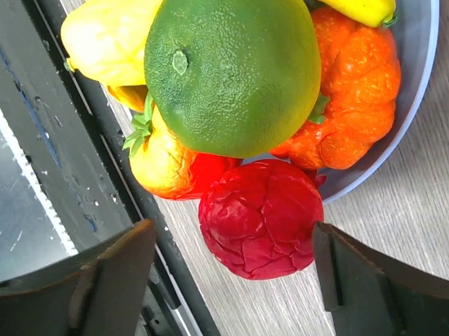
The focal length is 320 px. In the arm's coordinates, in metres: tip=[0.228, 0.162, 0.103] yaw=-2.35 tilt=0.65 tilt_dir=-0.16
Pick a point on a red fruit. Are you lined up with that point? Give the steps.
Red fruit: at (261, 218)
Going straight down, the gripper lands at: (234, 232)
Offset right in the picture ≈ 0.012 m
Offset up in the picture ≈ 0.008 m
Picture right, in the arm's axes = (cos(yaw), sin(yaw)) = (cos(-2.35), sin(-2.35)) = (-0.703, -0.711)
Picture up, in the arm's axes = (-sin(yaw), cos(yaw)) = (0.711, -0.703)
Move = offset right × picture right + offset up × picture up = 0.012 × (-0.703, -0.711) + 0.008 × (0.711, -0.703) = (-0.003, -0.014) m
New position = tip + move = (0.228, 0.162) + (-0.003, -0.014) = (0.225, 0.148) m
Distance to move = √((-0.003)² + (-0.014)²) = 0.014 m
Lined up (within 0.02 m)? 0.014 < 0.02, so yes
